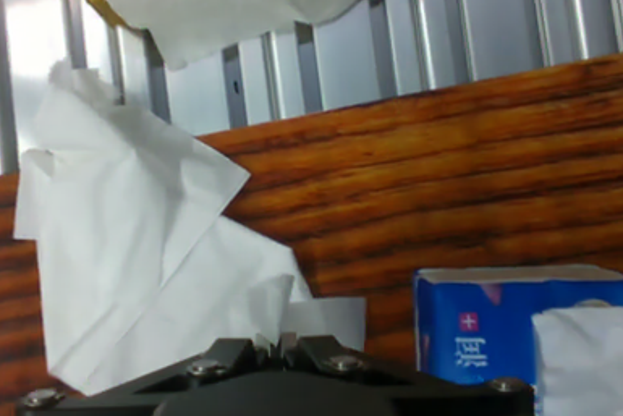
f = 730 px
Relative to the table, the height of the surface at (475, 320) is 4.7 cm.
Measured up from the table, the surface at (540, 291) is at 4.6 cm.
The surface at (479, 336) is 4.8 cm above the table.
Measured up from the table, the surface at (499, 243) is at 0.0 cm.
